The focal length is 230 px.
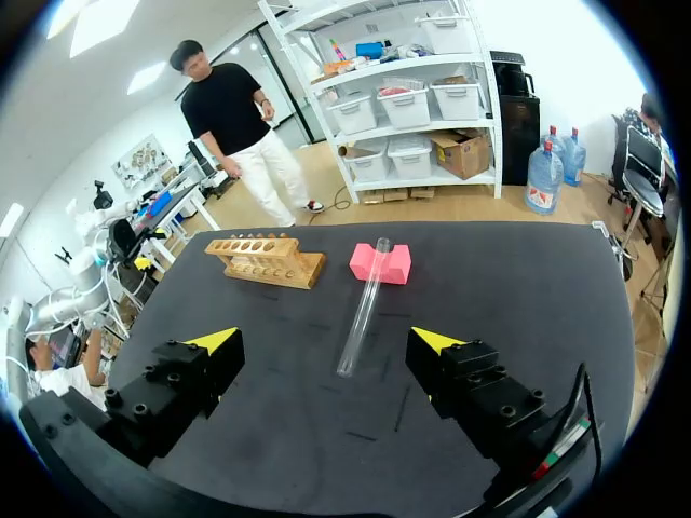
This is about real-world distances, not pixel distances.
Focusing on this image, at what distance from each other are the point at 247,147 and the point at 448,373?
1.559 meters

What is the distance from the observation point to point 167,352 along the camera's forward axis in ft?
0.208

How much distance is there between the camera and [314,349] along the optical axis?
0.293 m

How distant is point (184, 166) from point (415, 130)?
14.651ft

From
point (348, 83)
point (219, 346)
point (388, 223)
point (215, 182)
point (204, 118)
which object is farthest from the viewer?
point (215, 182)

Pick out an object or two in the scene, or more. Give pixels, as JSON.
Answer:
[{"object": "test tube", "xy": [364, 303]}]

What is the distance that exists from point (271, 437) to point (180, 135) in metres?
5.552

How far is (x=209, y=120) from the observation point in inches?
42.15

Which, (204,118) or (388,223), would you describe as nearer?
(388,223)

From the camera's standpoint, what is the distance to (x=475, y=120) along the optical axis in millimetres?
979

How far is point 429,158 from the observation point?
1.321 m

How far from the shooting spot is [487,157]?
3.947 feet

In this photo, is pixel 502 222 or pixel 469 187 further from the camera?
pixel 469 187

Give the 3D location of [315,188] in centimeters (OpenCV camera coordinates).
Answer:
(-16.3, -66.1, 234.7)

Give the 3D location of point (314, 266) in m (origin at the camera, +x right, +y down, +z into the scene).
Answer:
(-0.028, 0.025, 0.385)

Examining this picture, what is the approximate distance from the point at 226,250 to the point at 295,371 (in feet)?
0.819

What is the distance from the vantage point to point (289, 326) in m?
0.335

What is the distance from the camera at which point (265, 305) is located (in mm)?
382
